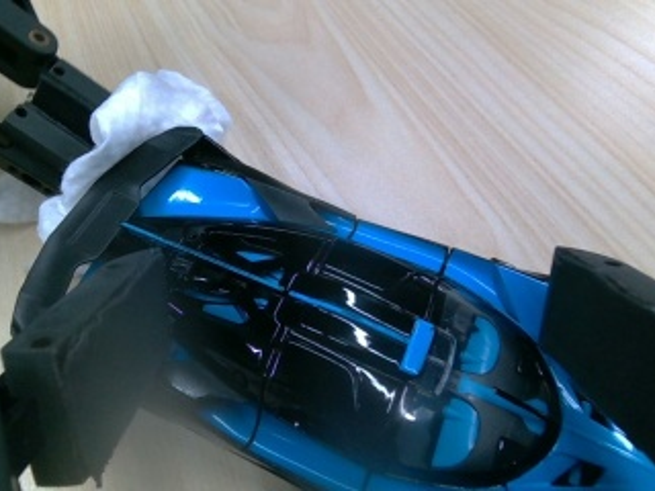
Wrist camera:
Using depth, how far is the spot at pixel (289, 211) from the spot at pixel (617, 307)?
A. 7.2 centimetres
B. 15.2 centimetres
A

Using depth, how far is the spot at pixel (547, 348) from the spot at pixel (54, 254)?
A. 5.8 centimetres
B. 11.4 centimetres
B

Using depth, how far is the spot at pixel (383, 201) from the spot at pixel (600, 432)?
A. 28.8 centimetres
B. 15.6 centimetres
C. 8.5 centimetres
C

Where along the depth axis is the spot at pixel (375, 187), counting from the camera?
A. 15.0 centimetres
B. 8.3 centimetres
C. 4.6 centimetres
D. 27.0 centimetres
A

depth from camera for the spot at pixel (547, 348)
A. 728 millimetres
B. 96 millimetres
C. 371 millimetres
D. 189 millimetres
B

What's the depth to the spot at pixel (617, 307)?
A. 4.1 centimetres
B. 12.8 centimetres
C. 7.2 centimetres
C

